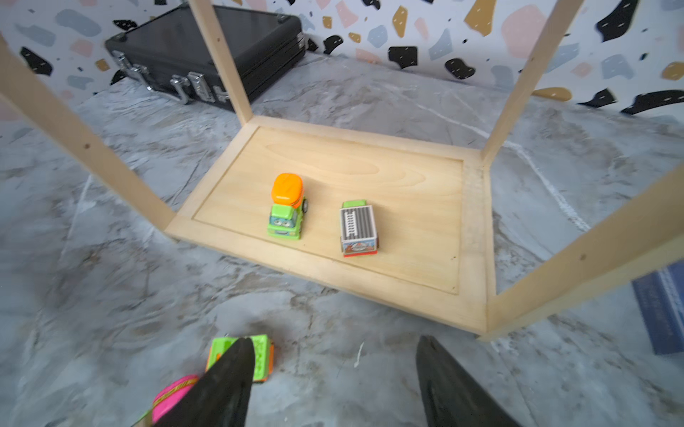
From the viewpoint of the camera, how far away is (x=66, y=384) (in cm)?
18.8

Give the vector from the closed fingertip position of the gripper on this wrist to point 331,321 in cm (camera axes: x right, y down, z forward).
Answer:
(-0.5, 3.4, 10.4)

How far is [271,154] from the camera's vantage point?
11.26 inches

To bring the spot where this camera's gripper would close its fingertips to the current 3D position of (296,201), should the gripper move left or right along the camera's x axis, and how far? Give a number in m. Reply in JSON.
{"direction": "left", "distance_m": 0.035}

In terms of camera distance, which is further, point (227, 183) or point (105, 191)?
point (105, 191)

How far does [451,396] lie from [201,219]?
246 mm

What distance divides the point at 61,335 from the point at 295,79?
417mm

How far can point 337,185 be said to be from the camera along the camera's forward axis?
0.825 feet

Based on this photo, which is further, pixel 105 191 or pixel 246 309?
pixel 105 191

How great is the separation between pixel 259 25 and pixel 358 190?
0.359 metres

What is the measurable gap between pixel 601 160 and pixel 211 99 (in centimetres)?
51.4

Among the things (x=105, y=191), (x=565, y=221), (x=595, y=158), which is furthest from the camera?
(x=105, y=191)

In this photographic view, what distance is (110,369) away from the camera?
19.2 cm

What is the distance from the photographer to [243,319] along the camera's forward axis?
0.206 m

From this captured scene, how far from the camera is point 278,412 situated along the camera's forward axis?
16.9 cm

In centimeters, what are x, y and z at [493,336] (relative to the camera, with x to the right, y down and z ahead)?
(10.9, 8.1, 16.5)

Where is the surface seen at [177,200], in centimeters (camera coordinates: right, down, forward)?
(-19.1, -1.3, 28.8)

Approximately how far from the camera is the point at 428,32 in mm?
395

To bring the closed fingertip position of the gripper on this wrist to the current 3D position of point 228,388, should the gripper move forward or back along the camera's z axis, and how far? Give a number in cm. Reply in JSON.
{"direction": "back", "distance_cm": 2.2}

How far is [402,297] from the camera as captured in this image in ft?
0.600

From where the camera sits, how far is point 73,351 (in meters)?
0.201

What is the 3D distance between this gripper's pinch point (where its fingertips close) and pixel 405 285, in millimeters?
107

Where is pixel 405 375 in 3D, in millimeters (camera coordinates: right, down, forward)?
(50, 112, 175)

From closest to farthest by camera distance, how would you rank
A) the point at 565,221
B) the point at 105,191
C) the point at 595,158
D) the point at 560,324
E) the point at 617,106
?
the point at 560,324 → the point at 565,221 → the point at 595,158 → the point at 105,191 → the point at 617,106

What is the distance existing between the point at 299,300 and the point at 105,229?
0.243 meters

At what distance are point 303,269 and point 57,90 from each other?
616mm
